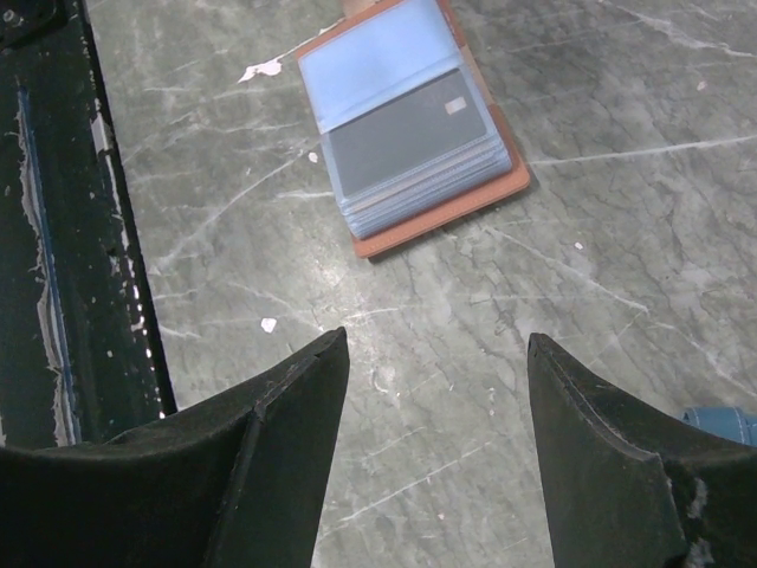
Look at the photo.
Operator: Under 11 cm from my fingertips to the grey credit card?
Robot: no
